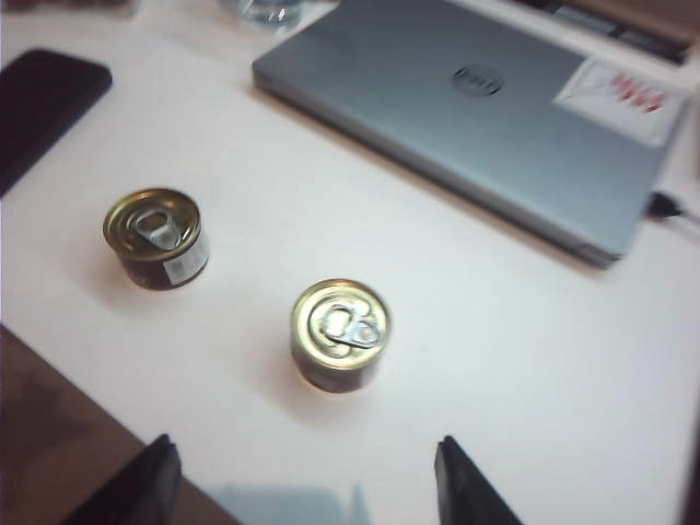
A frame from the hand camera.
Q: Could you check if the surface at (224, 278) is closer to the camera than 58 cm?
1) No 2) Yes
A: 2) Yes
Q: From the camera's viewpoint, is the surface at (632, 203) closer in than the surface at (348, 57)?
1) No 2) Yes
A: 2) Yes
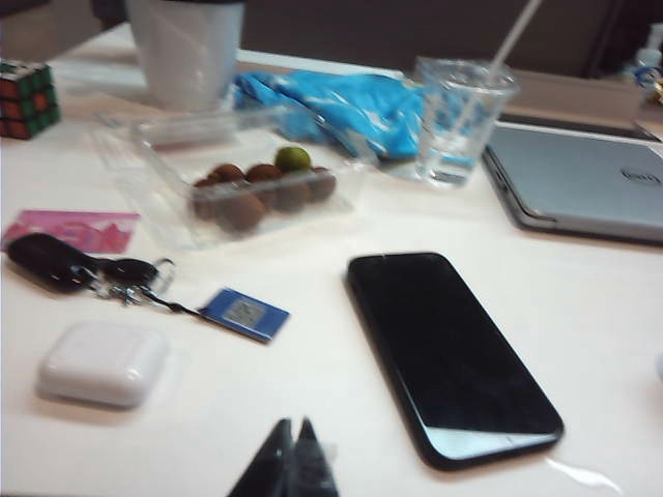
Q: Could you check if the surface at (488, 96) is closer to the camera than 21 cm?
1) No 2) Yes
A: 1) No
Q: From the camera's viewpoint, is the surface at (160, 362) closer in than the surface at (119, 86)?
1) Yes 2) No
A: 1) Yes
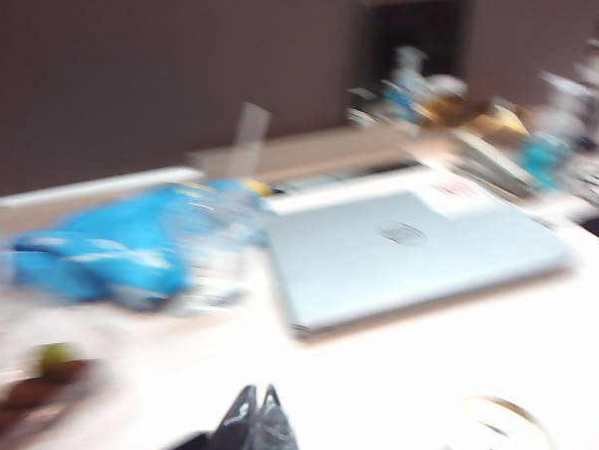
Q: Could you check if the surface at (14, 292) is closer to the camera than 90 cm?
1) No 2) Yes
A: 2) Yes
Q: From the camera's viewpoint, is the surface at (243, 168) closer in than the surface at (176, 408)?
1) Yes 2) No
A: 2) No
